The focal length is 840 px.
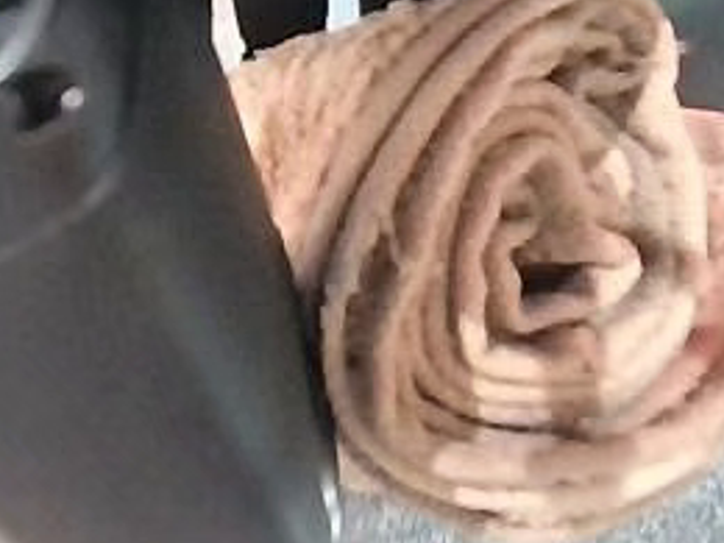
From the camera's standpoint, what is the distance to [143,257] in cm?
6.4

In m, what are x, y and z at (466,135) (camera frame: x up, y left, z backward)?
(0.012, -0.009, -0.074)

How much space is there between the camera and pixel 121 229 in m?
0.061

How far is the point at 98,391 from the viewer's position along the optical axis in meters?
0.070

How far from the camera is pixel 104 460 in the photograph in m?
0.075

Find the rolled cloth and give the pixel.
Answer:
(549,252)

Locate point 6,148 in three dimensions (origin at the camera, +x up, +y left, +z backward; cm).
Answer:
(0.8, 2.3, -5.4)

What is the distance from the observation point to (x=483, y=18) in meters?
0.075

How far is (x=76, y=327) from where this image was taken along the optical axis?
6.5 centimetres

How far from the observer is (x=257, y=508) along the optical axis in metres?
0.082

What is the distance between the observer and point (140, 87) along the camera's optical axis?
0.059 m
